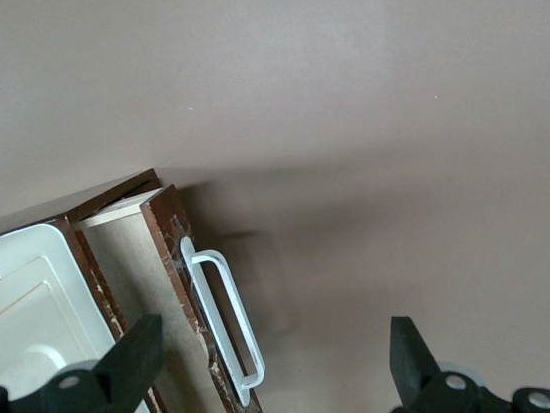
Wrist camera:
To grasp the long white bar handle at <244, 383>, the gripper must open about 3.9 cm.
